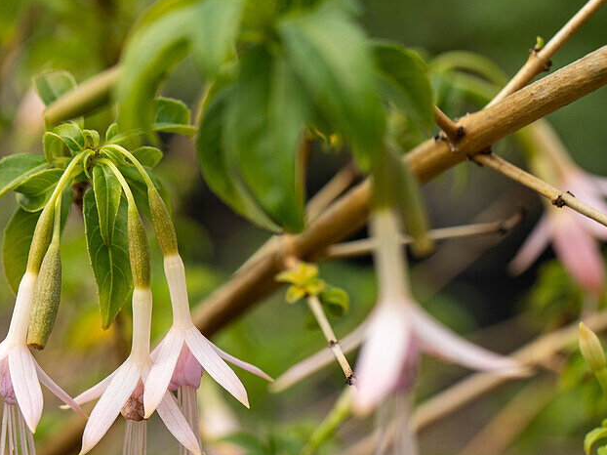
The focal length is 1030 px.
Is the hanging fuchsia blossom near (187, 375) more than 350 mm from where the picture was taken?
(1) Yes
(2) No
(2)
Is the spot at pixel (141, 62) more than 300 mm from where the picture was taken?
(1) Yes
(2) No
(2)
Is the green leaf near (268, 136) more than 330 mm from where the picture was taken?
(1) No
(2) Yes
(1)
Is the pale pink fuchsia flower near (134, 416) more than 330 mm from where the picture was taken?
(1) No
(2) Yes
(1)
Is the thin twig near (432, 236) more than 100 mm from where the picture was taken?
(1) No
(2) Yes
(2)
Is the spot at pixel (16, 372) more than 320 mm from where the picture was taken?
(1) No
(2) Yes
(1)
